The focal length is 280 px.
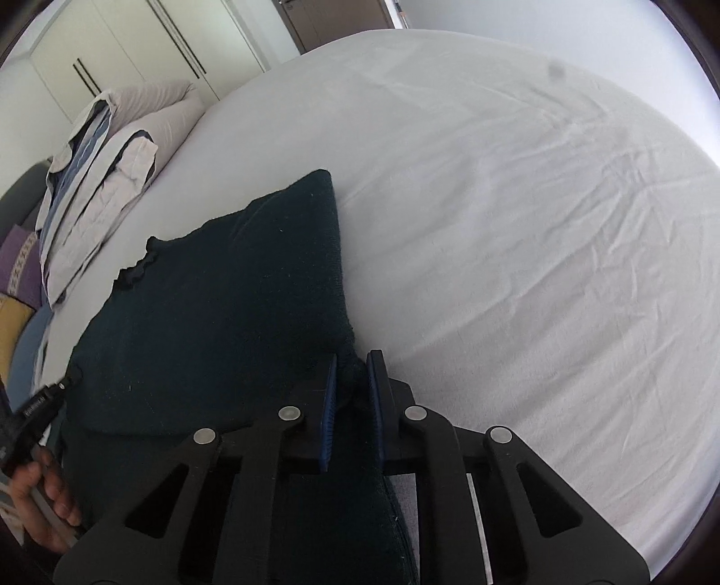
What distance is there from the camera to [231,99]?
71.9cm

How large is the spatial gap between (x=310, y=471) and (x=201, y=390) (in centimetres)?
11.8

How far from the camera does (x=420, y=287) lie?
0.152 meters

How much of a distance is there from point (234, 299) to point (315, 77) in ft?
1.737

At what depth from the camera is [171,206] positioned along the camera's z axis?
1.073ft

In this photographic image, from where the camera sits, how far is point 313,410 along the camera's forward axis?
0.256ft

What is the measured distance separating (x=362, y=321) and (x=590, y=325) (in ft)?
0.426

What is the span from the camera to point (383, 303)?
0.508ft

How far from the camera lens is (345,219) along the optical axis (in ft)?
0.637

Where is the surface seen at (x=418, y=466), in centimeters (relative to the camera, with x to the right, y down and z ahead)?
(1.6, 4.7, 6.3)

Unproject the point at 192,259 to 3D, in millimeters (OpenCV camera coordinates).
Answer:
(-142, -28, 204)

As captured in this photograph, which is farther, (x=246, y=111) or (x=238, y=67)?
(x=238, y=67)

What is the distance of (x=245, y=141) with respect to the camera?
34.0 centimetres

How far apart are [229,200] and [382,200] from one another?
0.523 ft

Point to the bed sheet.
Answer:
[540,248]

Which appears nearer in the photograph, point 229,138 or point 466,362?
point 466,362

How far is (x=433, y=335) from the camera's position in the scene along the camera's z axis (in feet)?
0.450
